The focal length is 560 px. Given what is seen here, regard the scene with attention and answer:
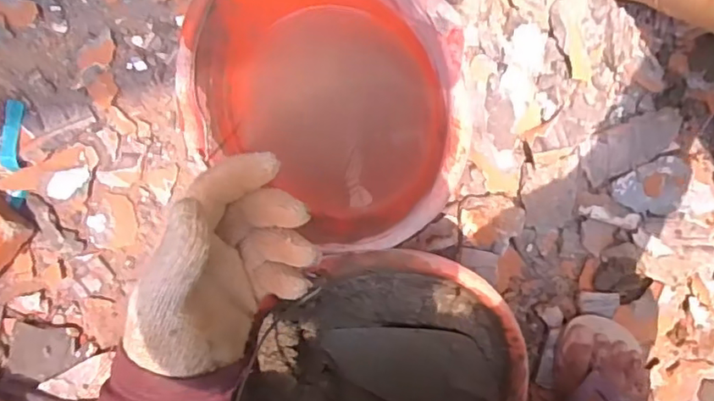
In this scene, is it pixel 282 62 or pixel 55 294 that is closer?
pixel 282 62

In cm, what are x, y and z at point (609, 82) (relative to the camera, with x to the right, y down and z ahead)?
(27.2, -12.5, 61.4)

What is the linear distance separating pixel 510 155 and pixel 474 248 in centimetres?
10.6

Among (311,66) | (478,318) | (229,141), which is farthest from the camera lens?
(311,66)

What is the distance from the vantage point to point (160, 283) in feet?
0.934

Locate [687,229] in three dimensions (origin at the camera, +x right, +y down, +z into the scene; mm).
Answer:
(346, 31, 580)

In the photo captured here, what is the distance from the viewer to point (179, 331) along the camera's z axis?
0.960 ft

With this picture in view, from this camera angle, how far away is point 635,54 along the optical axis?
599 mm

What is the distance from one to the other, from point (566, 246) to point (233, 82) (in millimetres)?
380

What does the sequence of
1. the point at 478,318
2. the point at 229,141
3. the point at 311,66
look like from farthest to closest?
the point at 311,66 > the point at 229,141 > the point at 478,318

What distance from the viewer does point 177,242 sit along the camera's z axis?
278mm

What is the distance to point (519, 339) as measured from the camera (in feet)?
1.423

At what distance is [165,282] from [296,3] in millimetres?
344

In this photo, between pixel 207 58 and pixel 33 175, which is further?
pixel 33 175

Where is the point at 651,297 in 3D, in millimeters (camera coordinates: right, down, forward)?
(315, 104, 585)

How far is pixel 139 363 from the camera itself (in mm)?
294

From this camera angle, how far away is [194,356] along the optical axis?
30.3 centimetres

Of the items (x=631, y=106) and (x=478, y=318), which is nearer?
(x=478, y=318)

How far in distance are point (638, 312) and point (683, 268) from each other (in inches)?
2.57

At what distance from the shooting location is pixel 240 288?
36.5 cm

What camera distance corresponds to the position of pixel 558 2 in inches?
23.18

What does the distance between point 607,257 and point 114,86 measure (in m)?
0.564

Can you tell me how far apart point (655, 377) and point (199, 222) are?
54.1 centimetres
